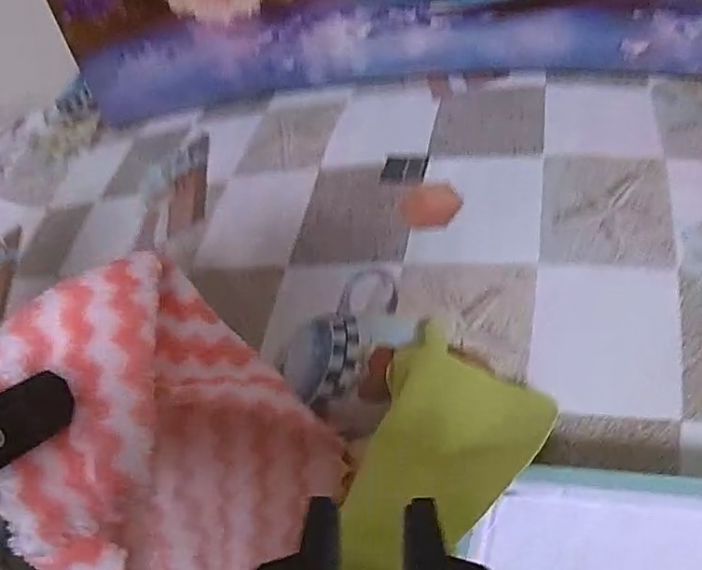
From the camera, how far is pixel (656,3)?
10.3 inches
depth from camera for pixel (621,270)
8.9 inches
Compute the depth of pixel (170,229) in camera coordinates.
13.6 inches
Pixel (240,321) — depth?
11.1 inches
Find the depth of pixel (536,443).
7.4 inches
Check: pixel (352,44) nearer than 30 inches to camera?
yes
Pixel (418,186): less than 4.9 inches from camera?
no
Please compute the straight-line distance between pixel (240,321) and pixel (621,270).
7.1 inches
